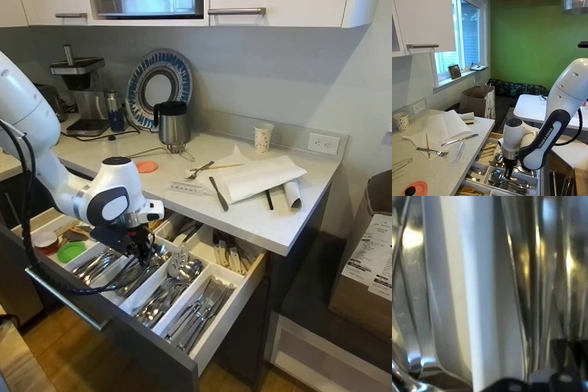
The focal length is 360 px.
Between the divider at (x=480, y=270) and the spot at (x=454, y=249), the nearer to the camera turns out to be the divider at (x=480, y=270).
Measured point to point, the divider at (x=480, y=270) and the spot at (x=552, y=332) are 0.056 meters apart.
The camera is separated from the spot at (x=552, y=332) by 0.190 meters.
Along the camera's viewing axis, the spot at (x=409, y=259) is 0.185 meters out.
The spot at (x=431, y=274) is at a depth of 0.198 meters.
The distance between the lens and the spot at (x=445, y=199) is 0.189 meters.
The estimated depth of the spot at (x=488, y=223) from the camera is 0.171 meters.
